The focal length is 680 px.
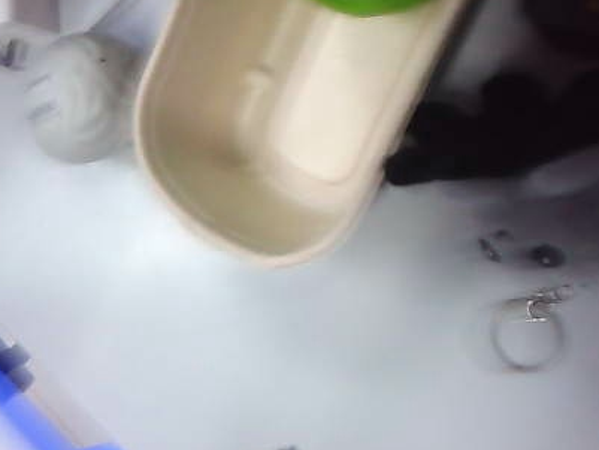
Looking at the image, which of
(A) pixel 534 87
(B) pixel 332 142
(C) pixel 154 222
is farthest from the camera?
(C) pixel 154 222

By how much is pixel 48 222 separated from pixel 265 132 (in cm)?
15.6

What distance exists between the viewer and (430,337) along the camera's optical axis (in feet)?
0.88

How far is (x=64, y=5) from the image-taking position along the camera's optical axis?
0.38 m

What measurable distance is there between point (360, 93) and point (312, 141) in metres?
0.03

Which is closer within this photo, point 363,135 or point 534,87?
point 534,87

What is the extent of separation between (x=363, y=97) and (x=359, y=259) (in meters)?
0.07

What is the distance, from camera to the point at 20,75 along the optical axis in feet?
1.32

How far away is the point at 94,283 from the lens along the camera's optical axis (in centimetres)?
36.8

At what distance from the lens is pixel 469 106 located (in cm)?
25.8

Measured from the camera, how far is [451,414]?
0.26 m

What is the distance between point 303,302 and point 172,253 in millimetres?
79

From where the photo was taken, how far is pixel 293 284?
0.30 m

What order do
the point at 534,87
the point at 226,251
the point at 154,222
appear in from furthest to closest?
1. the point at 154,222
2. the point at 226,251
3. the point at 534,87

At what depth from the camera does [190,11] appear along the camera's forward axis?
0.913 feet

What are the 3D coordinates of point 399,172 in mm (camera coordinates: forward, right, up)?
(211, 31, 16)

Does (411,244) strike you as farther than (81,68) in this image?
No

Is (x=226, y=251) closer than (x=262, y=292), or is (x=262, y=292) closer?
(x=226, y=251)

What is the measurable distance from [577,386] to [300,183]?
5.32 inches

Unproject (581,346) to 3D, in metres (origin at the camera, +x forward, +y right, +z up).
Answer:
(0.237, 0.099, -0.042)

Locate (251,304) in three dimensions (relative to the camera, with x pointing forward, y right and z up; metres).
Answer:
(0.314, -0.022, -0.036)

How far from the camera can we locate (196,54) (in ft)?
0.96

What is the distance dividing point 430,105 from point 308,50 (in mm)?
86
